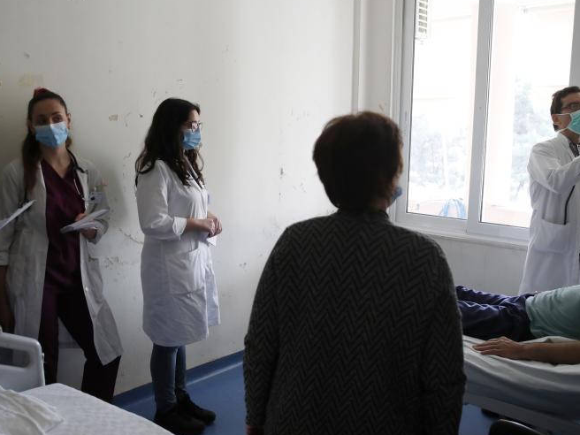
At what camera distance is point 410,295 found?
3.33 ft

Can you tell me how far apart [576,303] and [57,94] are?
2224mm

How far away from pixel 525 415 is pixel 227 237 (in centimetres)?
174

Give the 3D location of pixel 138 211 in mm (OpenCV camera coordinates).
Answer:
(-683, -26, 2352)

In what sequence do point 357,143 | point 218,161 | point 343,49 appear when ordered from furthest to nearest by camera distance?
point 343,49, point 218,161, point 357,143

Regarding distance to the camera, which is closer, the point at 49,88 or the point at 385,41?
the point at 49,88

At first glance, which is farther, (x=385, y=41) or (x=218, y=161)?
(x=385, y=41)

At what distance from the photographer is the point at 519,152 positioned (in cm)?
354

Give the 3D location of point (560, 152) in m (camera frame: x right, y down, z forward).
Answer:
(1.35, -0.33, 2.77)

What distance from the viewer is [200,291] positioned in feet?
7.81

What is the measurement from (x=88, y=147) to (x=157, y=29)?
2.28 ft

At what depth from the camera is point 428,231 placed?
3.82m

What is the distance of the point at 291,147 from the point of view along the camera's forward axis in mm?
3410

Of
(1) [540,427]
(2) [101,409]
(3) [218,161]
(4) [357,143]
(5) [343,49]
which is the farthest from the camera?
(5) [343,49]

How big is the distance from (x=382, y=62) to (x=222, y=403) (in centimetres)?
254

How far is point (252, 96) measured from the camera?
10.1 feet

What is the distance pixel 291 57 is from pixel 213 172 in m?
0.95

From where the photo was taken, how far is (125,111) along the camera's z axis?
2452mm

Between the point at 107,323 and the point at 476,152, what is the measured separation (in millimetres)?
2584

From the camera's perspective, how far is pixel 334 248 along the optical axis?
3.41 feet

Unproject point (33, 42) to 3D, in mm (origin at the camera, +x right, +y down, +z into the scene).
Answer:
(-1055, -717, 2092)

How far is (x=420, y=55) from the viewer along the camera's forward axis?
384cm

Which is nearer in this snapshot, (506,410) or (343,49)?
(506,410)
